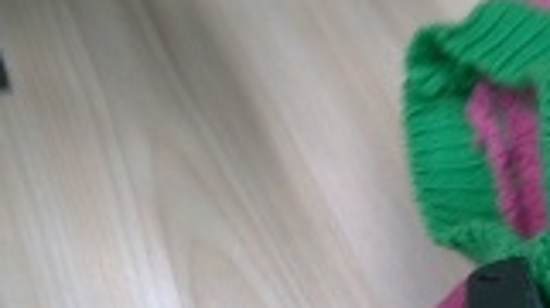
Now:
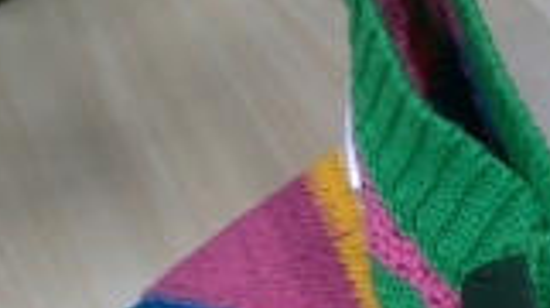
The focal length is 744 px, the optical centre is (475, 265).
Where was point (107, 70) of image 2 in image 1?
out of view
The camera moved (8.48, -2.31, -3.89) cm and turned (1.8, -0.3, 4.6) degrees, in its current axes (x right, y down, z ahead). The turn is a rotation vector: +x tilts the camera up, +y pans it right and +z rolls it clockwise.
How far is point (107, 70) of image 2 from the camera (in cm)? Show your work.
In image 1: out of view, so can't triangulate
Depth ≈ 29.9 cm
